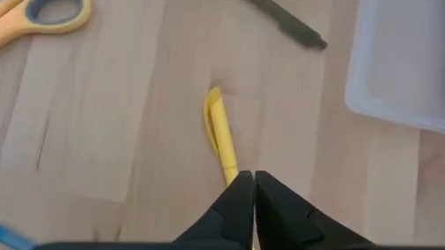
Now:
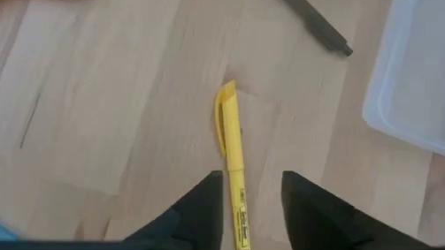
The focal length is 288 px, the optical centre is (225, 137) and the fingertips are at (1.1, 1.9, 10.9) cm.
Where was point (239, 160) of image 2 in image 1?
[231, 158]
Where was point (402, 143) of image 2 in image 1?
[389, 124]
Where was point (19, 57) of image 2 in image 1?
[27, 92]
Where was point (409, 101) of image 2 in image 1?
[389, 83]
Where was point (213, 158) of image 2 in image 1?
[208, 159]
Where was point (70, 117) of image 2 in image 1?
[76, 137]
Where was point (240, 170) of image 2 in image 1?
[233, 167]
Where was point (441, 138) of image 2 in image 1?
[426, 114]
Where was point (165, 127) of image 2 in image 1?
[161, 136]
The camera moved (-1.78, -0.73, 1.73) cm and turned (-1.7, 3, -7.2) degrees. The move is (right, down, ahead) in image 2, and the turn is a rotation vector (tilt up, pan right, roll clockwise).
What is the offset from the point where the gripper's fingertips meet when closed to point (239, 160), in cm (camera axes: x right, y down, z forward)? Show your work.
Same point in image 1: (231, 158)
Lens distortion: small
Without the rotation = (231, 158) rotated by (1.7, -3, 7.2) degrees = (214, 149)
Parallax in x = 214 - 239 = -25 px
Pixels from centre = 214 - 225 = -11 px
Depth = (focal length × move right - pixels from centre × move ahead) / parallax = (288 × (-1.78) - (-11) × 1.73) / (-25) = (-512.64 - (-19.03)) / (-25) = -493.61 / (-25) = 19.7 cm
Right of the camera = (x - centre x) × depth / focal length = (239 - 225) × 19.7 / 288 = 1.0 cm
Down from the camera = (y - centre y) × depth / focal length = (160 - 137) × 19.7 / 288 = 1.6 cm
From the fingertips = (right, down, depth) - fingertips = (1.0, 1.6, 19.7) - (1.1, 1.9, 10.9) = (-0.1, -0.3, 8.8) cm
Would closing now pinch that exact spot? no
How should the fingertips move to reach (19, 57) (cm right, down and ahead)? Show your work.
Same point in image 1: (27, 92)
Lens distortion: small
Without the rotation = (27, 92) rotated by (1.7, -3, 7.2) degrees = (11, 55)
Parallax in x = 11 - 19 = -8 px, too small to triangulate
Estimated depth ≈ 18.6 cm
Right of the camera ≈ -13.5 cm
Down from the camera ≈ -5.3 cm
From the fingertips = (right, down, depth) - fingertips = (-13.5, -5.3, 18.6) - (1.1, 1.9, 10.9) = (-14.6, -7.2, 7.7) cm
Would closing now pinch that exact spot? no
